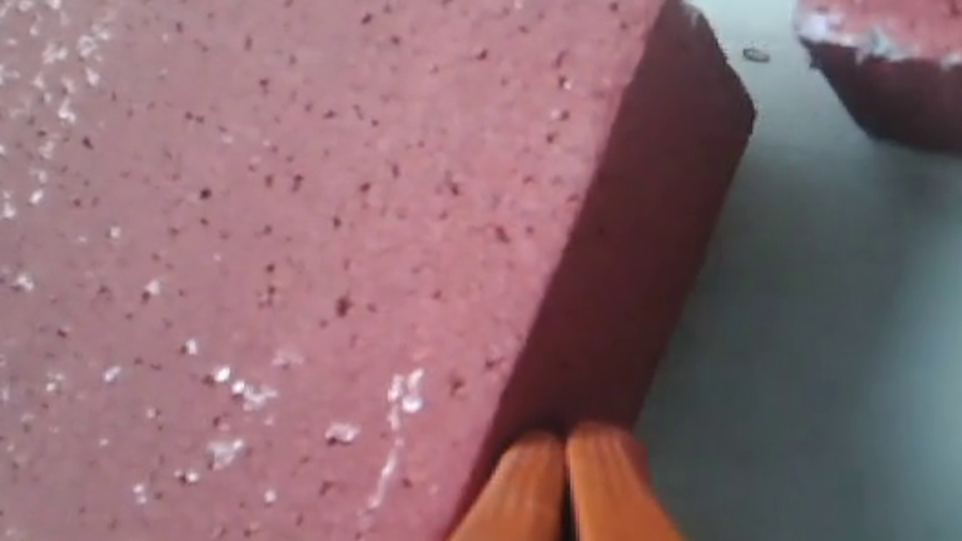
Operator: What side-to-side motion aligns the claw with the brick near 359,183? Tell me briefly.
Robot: Estimate: 2.9 cm left.
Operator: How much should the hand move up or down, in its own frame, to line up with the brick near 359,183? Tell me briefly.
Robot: Go 3.8 cm up.
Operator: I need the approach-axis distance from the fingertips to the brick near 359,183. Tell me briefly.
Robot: 1.9 cm ahead.
